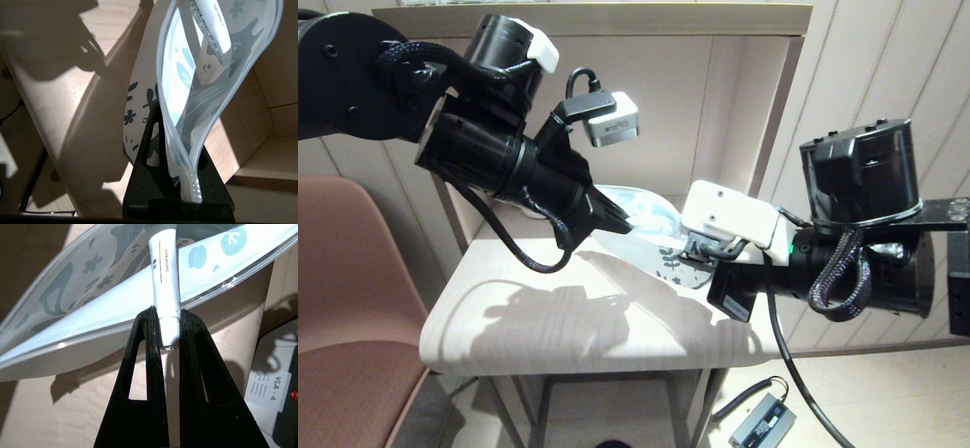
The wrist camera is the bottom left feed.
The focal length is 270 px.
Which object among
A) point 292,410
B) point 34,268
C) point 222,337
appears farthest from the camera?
point 292,410

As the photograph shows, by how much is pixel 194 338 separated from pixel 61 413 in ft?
0.633

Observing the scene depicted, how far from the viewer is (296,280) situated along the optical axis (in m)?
0.966

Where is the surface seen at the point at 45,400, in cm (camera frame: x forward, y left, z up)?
(26.0, 10.1, -6.3)

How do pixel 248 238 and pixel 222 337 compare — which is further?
pixel 222 337

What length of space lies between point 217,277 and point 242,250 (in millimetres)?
17

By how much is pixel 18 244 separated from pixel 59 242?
0.049m

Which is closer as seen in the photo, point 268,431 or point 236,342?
point 236,342

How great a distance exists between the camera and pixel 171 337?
11.9 centimetres

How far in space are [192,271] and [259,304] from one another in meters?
0.142

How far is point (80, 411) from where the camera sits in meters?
0.253

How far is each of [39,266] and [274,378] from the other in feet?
2.114

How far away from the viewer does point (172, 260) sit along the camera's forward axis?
0.413 feet

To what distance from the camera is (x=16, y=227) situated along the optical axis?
11.69 inches

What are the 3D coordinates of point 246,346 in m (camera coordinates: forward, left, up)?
(0.248, -0.088, -0.009)

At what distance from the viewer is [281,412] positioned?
2.305 ft

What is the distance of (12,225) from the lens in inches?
11.74

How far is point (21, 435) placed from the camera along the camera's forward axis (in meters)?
0.259

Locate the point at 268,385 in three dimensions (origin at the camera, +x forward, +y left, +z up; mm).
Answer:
(715, -308, -128)

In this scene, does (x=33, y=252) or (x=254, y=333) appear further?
(x=33, y=252)

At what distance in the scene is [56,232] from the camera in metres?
0.287

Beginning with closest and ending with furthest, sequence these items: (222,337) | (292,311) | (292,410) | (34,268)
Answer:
(222,337) → (34,268) → (292,410) → (292,311)

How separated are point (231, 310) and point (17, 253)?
0.235 m
